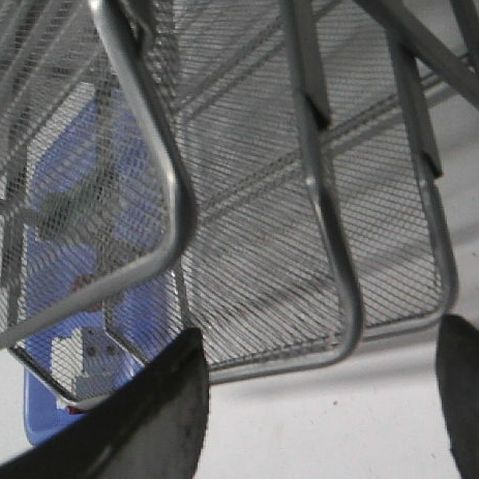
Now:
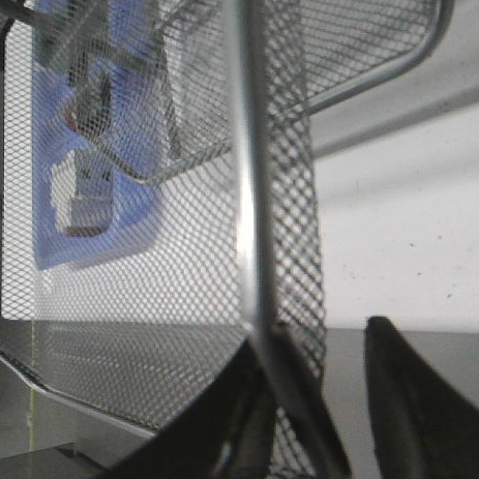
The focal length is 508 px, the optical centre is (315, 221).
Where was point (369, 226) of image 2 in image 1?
[388, 431]
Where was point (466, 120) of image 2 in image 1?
hidden
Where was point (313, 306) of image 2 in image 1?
out of view
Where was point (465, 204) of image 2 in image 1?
hidden
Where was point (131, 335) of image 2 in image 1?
out of view
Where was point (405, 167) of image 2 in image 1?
[416, 380]
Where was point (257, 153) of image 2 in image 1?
moved
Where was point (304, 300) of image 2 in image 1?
out of view
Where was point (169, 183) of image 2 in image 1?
hidden
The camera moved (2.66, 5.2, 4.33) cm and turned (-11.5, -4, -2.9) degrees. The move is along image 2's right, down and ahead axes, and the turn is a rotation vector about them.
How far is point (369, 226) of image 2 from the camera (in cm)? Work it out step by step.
Same point in image 1: (388, 431)
Lens distortion: small
Corrected for the turn = (388, 431) rotated by (11.5, 4, 2.9) degrees = (411, 325)
Disparity in y = 325 - 226 = 99 px
Pixels from centre = 325 - 221 = 104 px
Depth = (focal length × move down - pixels from centre × move ahead) / disparity = (508 × 5.2 - 104 × 4.33) / 99 = (2641.6 - 450.32) / 99 = 2191.28 / 99 = 22.1 cm
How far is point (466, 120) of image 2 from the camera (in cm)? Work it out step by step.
Same point in image 1: hidden, so can't triangulate
Depth ≈ 19.2 cm
